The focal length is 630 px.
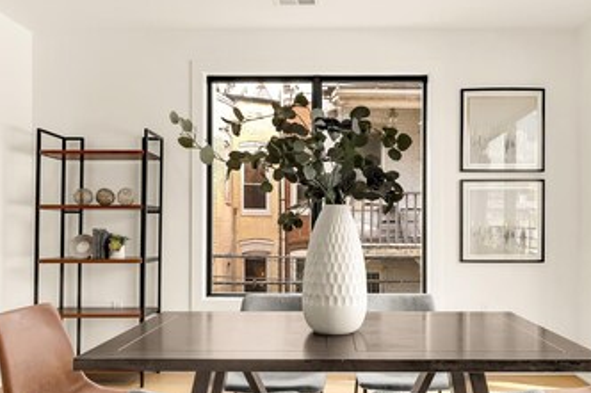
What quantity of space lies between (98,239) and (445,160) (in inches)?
101

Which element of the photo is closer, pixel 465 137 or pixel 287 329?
pixel 287 329

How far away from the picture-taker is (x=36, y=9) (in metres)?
4.37

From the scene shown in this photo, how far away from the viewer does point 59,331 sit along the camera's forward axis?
238cm

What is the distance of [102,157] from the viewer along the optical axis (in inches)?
182

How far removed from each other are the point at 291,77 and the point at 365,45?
1.99 feet

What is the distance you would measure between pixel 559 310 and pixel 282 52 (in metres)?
2.82

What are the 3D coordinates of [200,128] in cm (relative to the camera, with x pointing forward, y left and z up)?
(481, 71, 50)

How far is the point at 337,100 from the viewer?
4.83m

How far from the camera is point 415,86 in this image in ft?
15.8

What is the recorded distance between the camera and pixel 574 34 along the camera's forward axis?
4.61 meters

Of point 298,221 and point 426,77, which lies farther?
point 426,77

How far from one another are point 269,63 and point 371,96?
2.69ft

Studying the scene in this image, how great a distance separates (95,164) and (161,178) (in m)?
0.52

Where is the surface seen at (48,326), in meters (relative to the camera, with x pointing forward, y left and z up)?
(2.33, 0.91, -0.48)

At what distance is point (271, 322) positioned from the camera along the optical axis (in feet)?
7.78

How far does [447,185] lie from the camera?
4.62m

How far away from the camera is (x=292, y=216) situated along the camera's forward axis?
7.31ft

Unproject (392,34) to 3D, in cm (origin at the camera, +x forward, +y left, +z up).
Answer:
(469, -73, 120)

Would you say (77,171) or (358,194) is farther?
(77,171)

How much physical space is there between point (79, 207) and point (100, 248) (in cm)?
32
